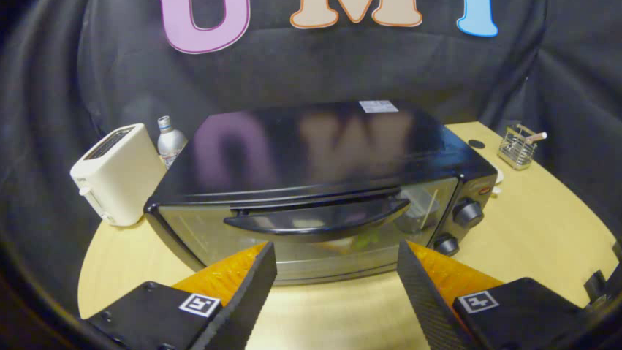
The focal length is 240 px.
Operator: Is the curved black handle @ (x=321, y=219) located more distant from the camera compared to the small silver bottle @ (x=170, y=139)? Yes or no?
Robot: No.
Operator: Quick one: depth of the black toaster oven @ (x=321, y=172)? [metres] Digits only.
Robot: 0.192
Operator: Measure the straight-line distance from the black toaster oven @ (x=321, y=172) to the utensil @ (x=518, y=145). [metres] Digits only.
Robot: 0.563
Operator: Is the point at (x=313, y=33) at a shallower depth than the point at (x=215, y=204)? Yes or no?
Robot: No.
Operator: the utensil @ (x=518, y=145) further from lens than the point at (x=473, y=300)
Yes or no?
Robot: Yes.
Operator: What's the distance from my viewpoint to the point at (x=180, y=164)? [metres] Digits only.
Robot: 0.212
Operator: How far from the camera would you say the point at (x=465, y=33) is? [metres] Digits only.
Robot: 0.465
